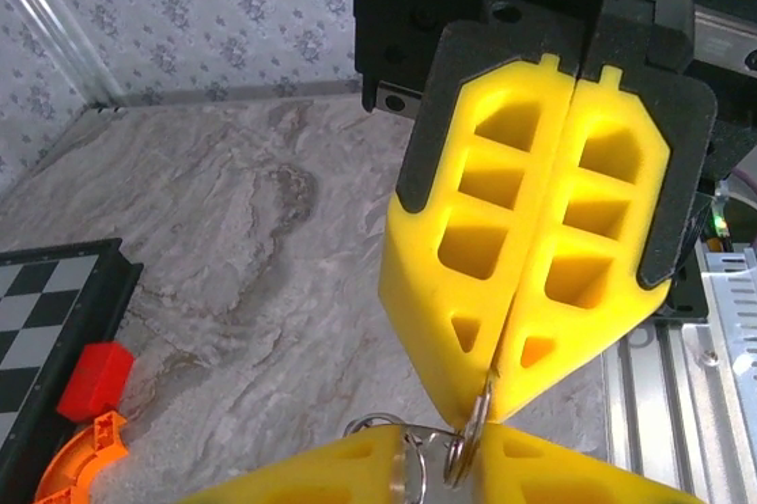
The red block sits 0.422m from the camera.
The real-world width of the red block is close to 0.040m.
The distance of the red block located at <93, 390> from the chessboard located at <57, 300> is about 0.108m.
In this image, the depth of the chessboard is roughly 0.476m.
